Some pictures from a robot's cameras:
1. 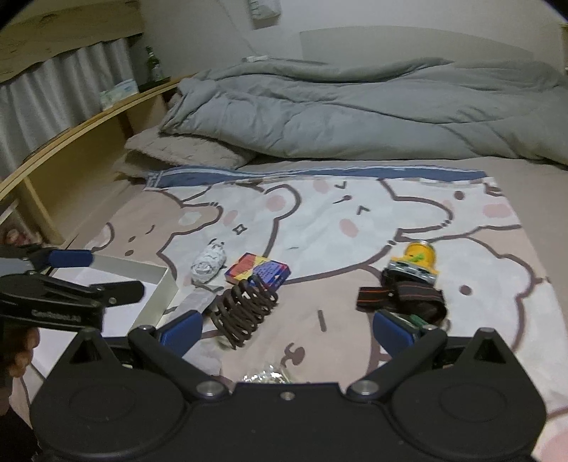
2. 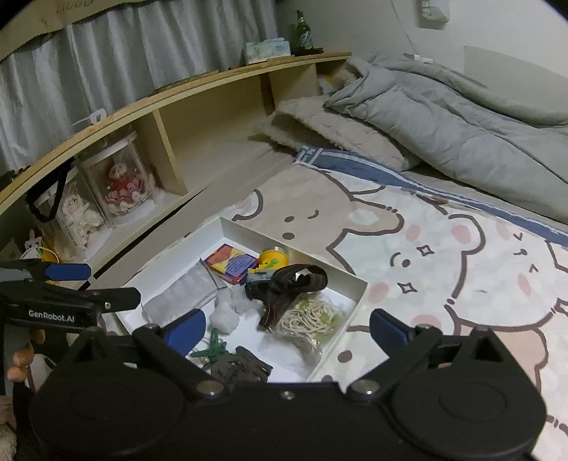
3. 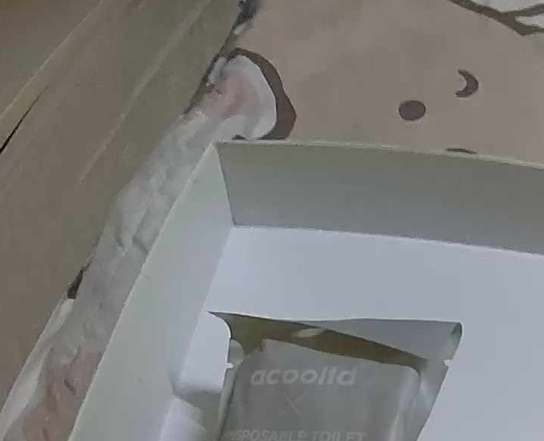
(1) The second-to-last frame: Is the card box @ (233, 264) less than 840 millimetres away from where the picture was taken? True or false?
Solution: true
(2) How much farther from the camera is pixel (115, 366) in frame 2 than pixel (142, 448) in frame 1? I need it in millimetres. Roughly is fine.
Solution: 23 millimetres
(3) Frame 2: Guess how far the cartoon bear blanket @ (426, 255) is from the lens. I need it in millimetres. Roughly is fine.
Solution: ~449 millimetres
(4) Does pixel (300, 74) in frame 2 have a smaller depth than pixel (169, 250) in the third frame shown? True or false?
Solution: false
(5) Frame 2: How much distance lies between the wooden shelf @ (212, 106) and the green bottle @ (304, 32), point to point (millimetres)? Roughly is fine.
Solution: ~633 millimetres
